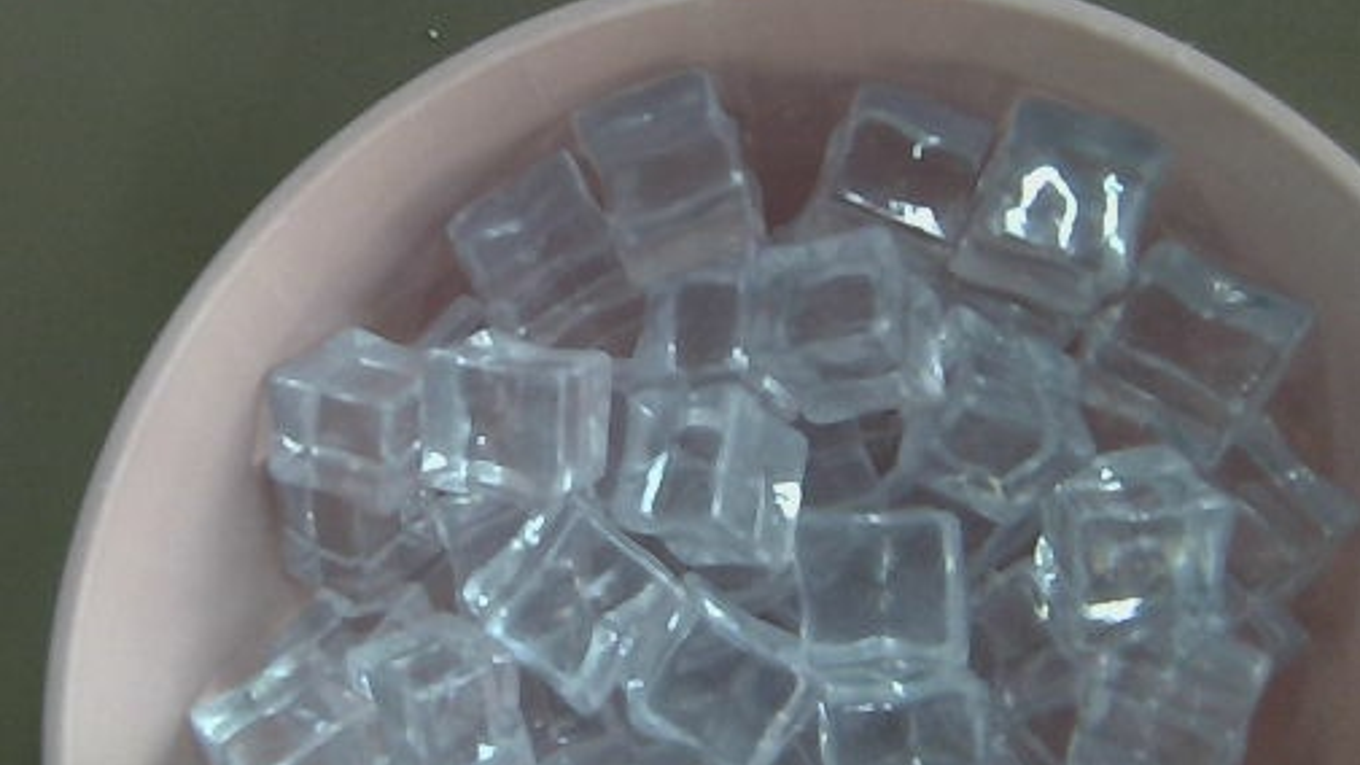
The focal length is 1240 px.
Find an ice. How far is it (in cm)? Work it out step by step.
Position in the image: (1067, 184)
Opposite edges: (1029, 303), (1093, 115)
Span in the image = sqrt((1093 - 1029)^2 + (303 - 115)^2) = 199 px
True span ≈ 2.9 cm
Depth = focal length * true span / span in the image = 1240 * 2.9 / 199 = 18.1 cm
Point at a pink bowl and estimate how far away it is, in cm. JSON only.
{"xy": [176, 593], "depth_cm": 18.2}
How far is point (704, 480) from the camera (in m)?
0.19
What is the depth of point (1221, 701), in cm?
18.1
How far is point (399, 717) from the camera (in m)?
0.18
